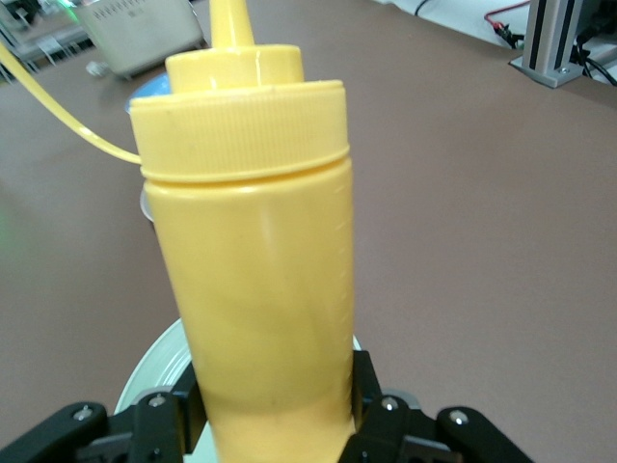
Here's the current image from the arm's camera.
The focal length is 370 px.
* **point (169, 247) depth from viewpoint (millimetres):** 89
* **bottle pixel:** (254, 279)
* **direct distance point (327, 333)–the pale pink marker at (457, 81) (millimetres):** Pale pink marker not found
